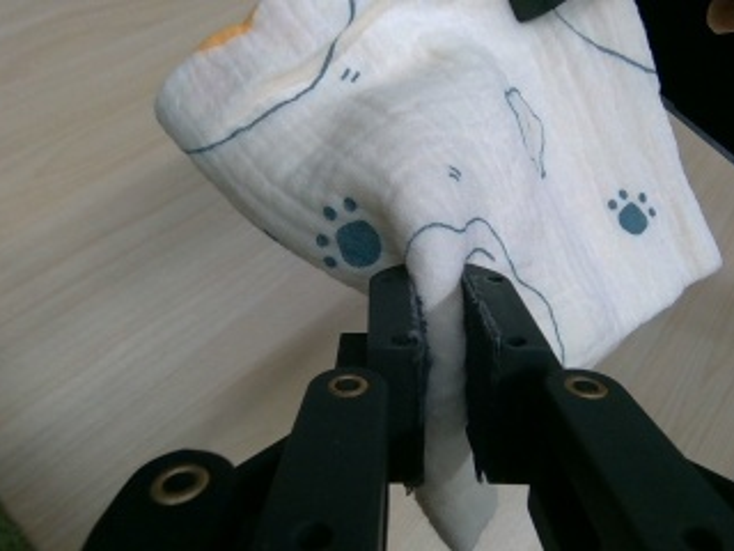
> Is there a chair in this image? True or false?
false
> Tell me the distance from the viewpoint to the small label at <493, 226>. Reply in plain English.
No small label in view, so I can't say.
> From this vantage point, how far off is the cloth at <446, 173>? Reply in plain English.
The camera sees the cloth at <446, 173> at a depth of 3.7 inches.
> Does pixel <147, 28> or pixel <287, 478> sit farther from the camera? Reply in plain English.
Of the two, pixel <147, 28> and pixel <287, 478>, the farther is pixel <147, 28>.
